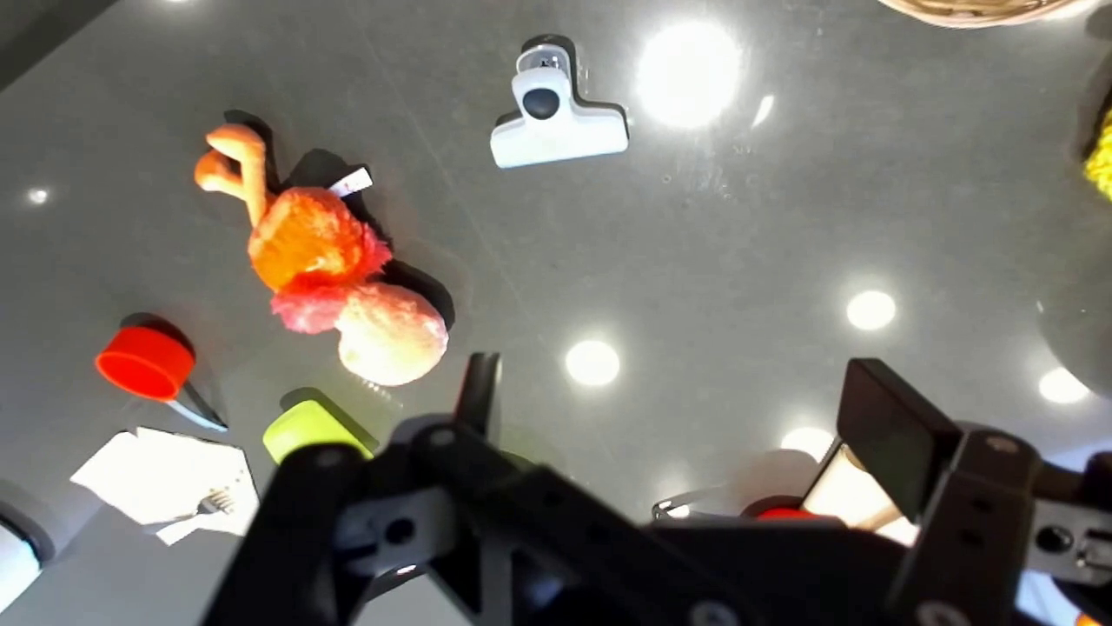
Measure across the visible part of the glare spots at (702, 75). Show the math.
Real size ≈ 6.1 cm
Edges: (638, 65), (738, 82)
Size in the image = √((738 − 638)² + (82 − 65)²) = 101 px
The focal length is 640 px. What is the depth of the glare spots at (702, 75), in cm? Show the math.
Depth = focal length × real size ÷ size in the image = 640 × 6.1 ÷ 101 = 38.7 cm
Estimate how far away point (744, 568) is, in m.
0.087
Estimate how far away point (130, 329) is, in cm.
58.1
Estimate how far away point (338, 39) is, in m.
0.414
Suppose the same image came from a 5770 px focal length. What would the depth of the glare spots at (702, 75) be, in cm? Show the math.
Depth = focal length × real size ÷ size in the image = 5770 × 6.1 ÷ 101 = 348.5 cm
